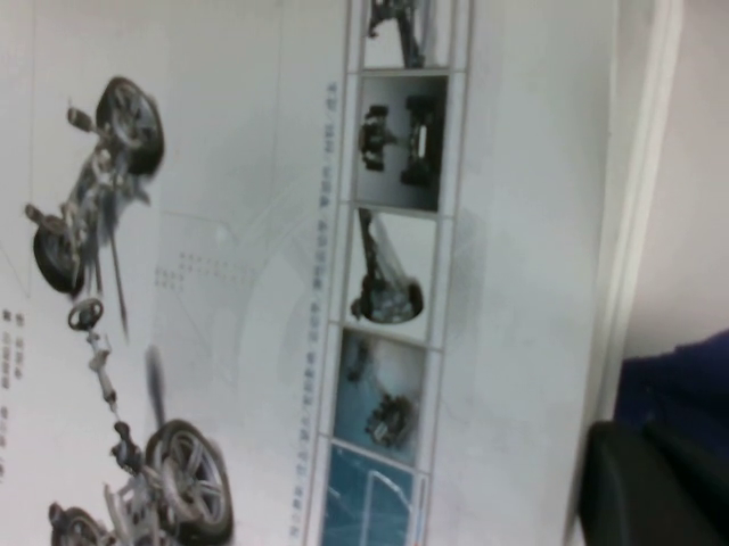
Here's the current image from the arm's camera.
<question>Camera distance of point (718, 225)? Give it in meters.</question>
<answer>About 0.117 metres</answer>
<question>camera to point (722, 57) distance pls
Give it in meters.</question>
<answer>About 0.114 metres</answer>
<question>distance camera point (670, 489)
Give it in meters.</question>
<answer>About 0.091 metres</answer>
